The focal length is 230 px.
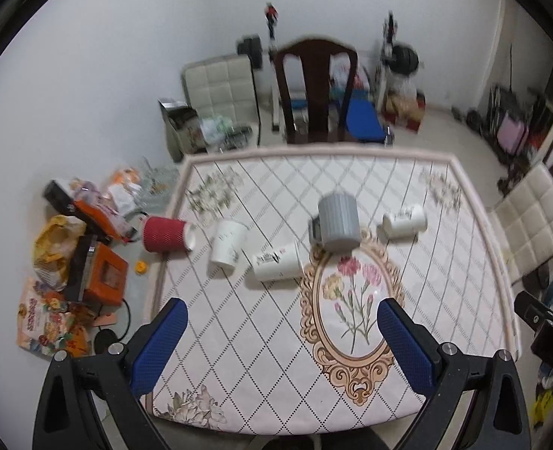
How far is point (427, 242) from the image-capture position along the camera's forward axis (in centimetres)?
46.7

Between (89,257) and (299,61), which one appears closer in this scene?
(89,257)

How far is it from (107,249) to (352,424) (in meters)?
0.626

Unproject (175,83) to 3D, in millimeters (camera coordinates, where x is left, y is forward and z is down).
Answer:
(554, 1000, -774)

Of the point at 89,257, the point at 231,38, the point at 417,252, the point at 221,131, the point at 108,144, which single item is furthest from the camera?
the point at 231,38

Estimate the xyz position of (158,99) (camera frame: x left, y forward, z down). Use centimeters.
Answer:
(56.2, 87.8, -60.2)

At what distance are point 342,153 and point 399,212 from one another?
27.1cm

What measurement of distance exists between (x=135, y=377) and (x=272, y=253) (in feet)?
1.204

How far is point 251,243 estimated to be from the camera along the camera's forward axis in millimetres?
505

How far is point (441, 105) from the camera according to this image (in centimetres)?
200.9

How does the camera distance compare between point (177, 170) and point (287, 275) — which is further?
point (177, 170)

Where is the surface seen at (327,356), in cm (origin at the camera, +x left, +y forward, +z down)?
(-9.3, 36.6, 24.0)

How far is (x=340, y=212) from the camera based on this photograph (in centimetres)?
43.6

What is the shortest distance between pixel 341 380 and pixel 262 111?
2297 millimetres

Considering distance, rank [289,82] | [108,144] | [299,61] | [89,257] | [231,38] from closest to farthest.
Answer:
[89,257]
[108,144]
[231,38]
[299,61]
[289,82]

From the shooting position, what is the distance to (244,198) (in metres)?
0.576

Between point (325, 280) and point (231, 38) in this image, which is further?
point (231, 38)

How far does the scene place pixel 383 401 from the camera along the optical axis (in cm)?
30.1

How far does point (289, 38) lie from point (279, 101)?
68.0 centimetres

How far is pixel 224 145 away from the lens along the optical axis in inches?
46.40

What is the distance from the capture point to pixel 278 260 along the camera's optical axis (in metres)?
0.413

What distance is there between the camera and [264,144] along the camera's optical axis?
1.805 m

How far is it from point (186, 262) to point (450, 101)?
125.19 inches
